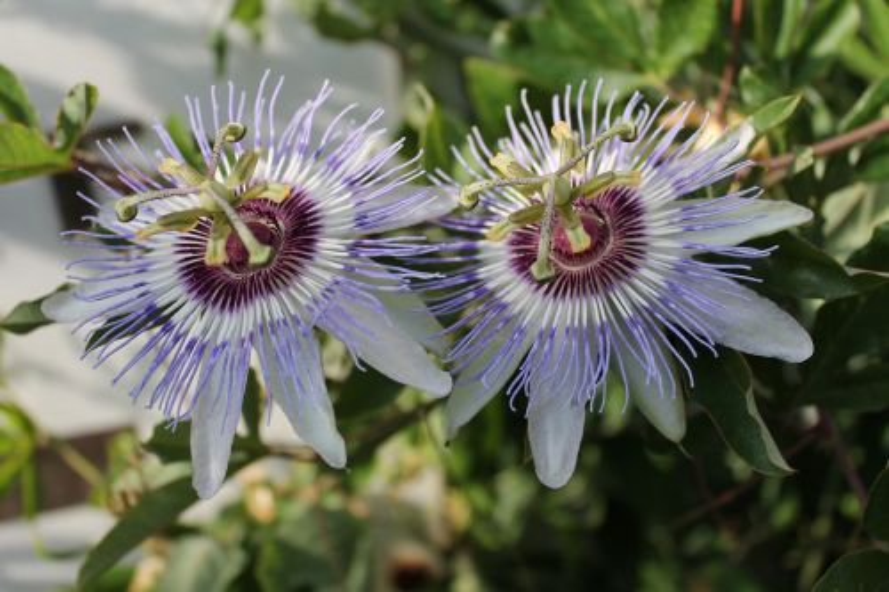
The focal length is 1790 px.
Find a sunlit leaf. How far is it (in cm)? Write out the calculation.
Pixel: (800, 269)
Endpoints: (749, 244), (859, 290)
Size in pixels = sqrt((859 - 749)**2 + (290 - 244)**2) = 119 px
Real size ~ 2.3 cm
Depth = focal length * real size / size in pixels = 1790 * 2.3 / 119 = 34.6 cm
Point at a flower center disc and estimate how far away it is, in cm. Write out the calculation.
Pixel: (237, 272)
Endpoints: (185, 288), (320, 216)
Size in pixels = sqrt((320 - 185)**2 + (288 - 216)**2) = 153 px
Real size ~ 3.0 cm
Depth = focal length * real size / size in pixels = 1790 * 3.0 / 153 = 35.1 cm
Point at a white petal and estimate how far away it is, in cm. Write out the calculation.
Pixel: (557, 409)
Endpoints: (550, 486), (564, 331)
Size in pixels = sqrt((564 - 550)**2 + (486 - 331)**2) = 156 px
Real size ~ 2.9 cm
Depth = focal length * real size / size in pixels = 1790 * 2.9 / 156 = 33.3 cm
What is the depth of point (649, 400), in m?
0.34
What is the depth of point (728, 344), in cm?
33.3
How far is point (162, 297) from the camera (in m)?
0.35
